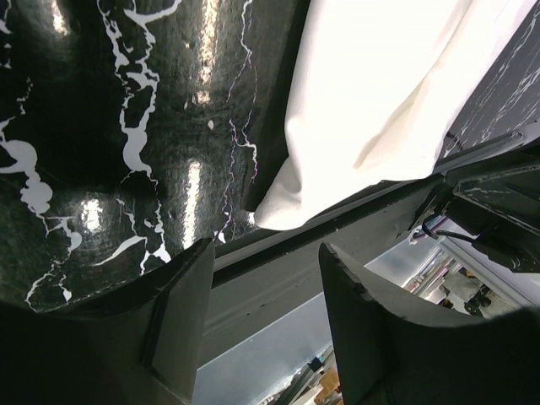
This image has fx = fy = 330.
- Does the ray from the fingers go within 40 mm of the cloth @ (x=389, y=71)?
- no
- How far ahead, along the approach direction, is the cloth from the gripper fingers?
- 75 mm
